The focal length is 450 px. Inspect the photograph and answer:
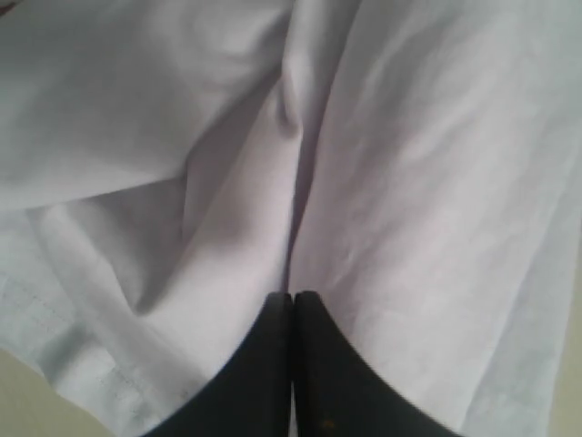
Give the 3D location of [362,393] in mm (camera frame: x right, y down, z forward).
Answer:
(12, 30, 72)

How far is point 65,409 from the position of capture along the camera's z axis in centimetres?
18.2

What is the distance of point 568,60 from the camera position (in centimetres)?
16.4

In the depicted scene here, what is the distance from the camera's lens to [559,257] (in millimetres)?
165

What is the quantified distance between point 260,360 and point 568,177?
0.141m

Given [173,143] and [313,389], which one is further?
[173,143]

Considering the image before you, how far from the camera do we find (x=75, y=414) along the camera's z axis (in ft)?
0.596

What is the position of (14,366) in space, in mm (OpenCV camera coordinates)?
(-111, 66, 183)

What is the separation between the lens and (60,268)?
6.91 inches

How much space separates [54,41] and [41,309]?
0.343 ft

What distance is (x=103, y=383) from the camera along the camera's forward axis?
6.98 inches

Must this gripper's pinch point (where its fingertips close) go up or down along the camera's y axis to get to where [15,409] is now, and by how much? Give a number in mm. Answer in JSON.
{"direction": "down", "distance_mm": 50}

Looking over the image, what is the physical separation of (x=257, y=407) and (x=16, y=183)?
0.470ft

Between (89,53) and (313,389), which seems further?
(89,53)

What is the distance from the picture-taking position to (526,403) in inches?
6.47

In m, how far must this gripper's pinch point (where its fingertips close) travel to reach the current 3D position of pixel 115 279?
0.085

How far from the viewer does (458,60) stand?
14.9cm

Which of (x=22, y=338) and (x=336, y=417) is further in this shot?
(x=22, y=338)

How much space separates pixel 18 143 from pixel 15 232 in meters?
0.039

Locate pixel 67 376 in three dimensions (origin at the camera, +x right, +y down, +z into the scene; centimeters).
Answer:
(-8.6, 6.7, 17.6)

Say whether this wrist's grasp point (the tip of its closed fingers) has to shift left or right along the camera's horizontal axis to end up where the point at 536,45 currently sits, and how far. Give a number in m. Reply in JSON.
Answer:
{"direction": "right", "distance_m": 0.087}

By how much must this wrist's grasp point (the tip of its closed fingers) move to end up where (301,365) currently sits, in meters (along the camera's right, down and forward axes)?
(0.001, 0.000, -0.027)

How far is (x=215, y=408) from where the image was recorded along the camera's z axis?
0.068m

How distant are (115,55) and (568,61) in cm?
16.6
